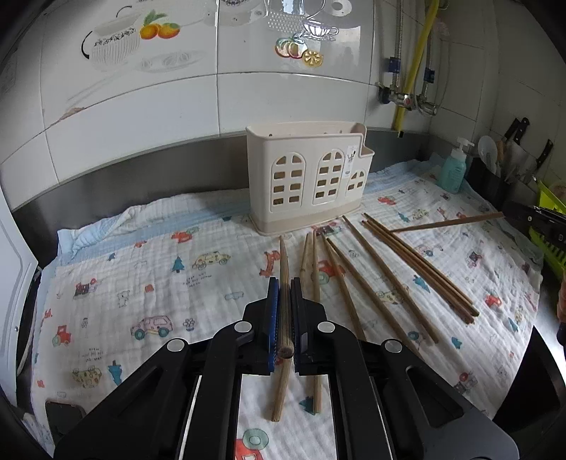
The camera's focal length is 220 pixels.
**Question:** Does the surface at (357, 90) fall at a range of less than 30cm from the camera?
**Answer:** nope

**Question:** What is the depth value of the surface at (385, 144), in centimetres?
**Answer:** 48.0cm

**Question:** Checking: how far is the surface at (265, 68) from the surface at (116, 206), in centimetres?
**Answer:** 34.7cm

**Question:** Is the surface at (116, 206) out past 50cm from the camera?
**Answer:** nope

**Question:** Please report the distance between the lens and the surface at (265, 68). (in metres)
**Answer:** 0.295m

